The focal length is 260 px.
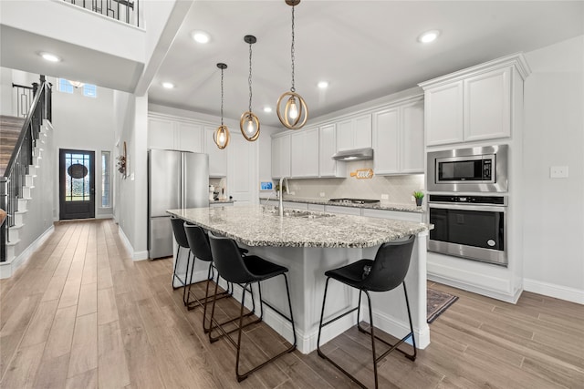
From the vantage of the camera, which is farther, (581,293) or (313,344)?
(581,293)

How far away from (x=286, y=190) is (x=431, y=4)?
15.4ft

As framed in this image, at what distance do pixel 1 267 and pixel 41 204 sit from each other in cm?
255

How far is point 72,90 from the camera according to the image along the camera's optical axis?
863cm

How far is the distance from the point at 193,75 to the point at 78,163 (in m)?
7.52

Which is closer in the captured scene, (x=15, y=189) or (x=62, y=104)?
(x=15, y=189)

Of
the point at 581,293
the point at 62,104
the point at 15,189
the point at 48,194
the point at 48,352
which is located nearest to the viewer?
the point at 48,352

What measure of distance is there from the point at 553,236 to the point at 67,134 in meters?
11.6

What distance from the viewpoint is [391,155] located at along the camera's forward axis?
158 inches

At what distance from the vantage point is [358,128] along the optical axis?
14.6 feet

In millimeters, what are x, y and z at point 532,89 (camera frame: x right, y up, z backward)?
(2665, 1163, -2902)

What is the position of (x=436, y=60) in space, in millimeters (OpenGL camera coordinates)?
(1733, 1608, -3139)

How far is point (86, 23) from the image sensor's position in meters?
2.66

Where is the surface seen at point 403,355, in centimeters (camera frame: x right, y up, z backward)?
(78, -112, -182)

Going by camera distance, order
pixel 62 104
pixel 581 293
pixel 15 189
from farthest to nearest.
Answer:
1. pixel 62 104
2. pixel 15 189
3. pixel 581 293

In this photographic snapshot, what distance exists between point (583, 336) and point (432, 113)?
2.48 m

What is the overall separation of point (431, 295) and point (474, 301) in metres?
0.40

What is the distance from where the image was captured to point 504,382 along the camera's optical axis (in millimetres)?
1588

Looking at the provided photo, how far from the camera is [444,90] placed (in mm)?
3102

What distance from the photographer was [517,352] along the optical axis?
6.14 ft

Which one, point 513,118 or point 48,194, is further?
point 48,194

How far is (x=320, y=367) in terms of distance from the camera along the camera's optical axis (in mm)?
1707

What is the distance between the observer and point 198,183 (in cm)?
463
